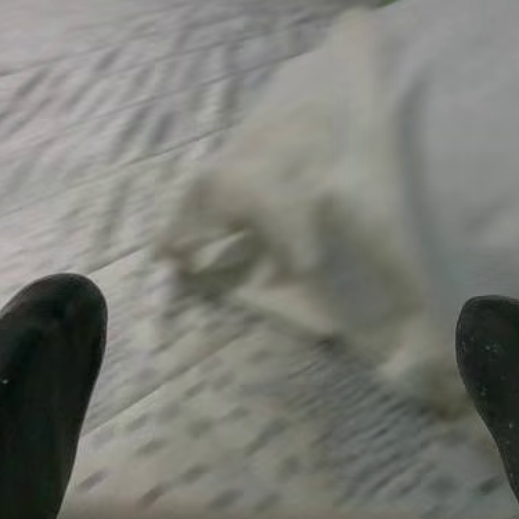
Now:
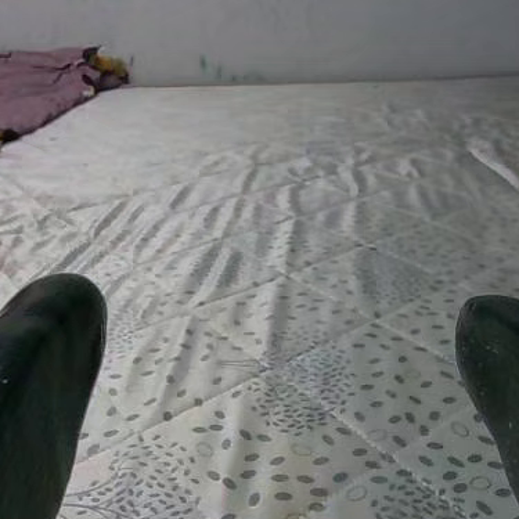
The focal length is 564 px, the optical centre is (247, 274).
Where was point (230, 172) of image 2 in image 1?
[160, 34]
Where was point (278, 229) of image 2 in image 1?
[208, 89]
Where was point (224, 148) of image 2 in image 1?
[153, 11]
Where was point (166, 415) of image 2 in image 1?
[96, 264]
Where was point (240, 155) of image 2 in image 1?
[170, 17]
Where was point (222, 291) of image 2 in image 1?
[151, 150]
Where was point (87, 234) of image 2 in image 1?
[9, 101]
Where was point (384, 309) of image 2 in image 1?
hidden
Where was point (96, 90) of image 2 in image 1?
out of view
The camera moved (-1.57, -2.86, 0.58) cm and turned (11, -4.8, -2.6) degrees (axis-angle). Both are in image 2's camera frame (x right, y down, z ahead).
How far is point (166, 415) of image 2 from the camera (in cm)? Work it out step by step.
Match in image 1: (96, 264)
Lens distortion: small
Without the rotation = (96, 264) rotated by (-11, 4.8, 2.6) degrees = (142, 367)
Shift in y = 367 - 415 = -48 px
Pixels from centre = 367 - 274 = 93 px
Depth = (focal length * move down - pixels from centre * move ahead) / shift = (564 * (-2.86) - 93 * 0.58) / (-48) = (-1613.04 - 53.94) / (-48) = -1666.98 / (-48) = 34.7 cm
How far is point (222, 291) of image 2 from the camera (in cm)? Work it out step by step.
Match in image 1: (151, 150)
Lens distortion: small
Without the rotation = (151, 150) rotated by (-11, 4.8, 2.6) degrees = (204, 258)
Shift in y = 258 - 291 = -33 px
Pixels from centre = 258 - 274 = -16 px
Depth = (focal length * move down - pixels from centre * move ahead) / shift = (564 * (-2.86) - (-16) * 0.58) / (-33) = (-1613.04 - (-9.28)) / (-33) = -1603.76 / (-33) = 48.6 cm
